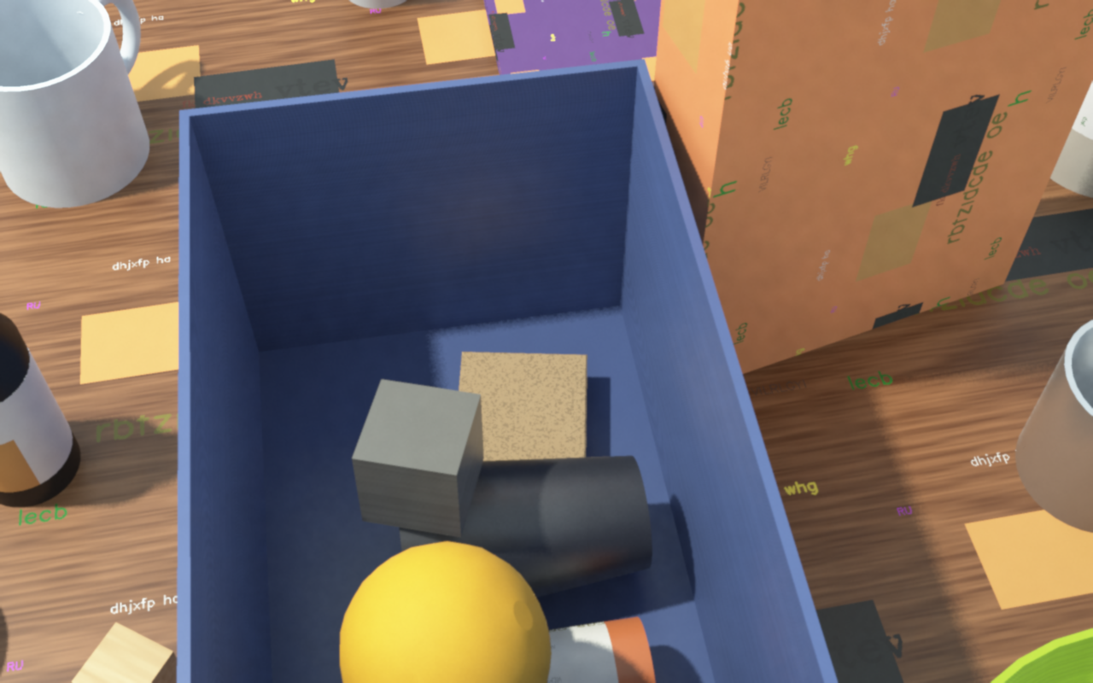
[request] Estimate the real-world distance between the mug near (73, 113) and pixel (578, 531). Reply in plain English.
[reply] A string stretched from the mug near (73, 113) to pixel (578, 531) would measure 36.4 centimeters.
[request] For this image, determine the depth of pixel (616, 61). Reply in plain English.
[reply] Looking through the camera, pixel (616, 61) is about 81.2 centimeters away.
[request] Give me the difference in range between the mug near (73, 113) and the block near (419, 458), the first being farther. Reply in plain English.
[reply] The range offset of the mug near (73, 113) beyond the block near (419, 458) is 19.0 centimeters.
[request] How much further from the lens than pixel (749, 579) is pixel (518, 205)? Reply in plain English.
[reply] Pixel (518, 205) sits deeper in the scene than pixel (749, 579), by 14.3 centimeters.
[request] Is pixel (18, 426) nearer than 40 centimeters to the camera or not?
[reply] No.
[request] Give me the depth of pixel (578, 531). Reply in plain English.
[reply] The z-distance from the camera to pixel (578, 531) is 55.8 centimeters.
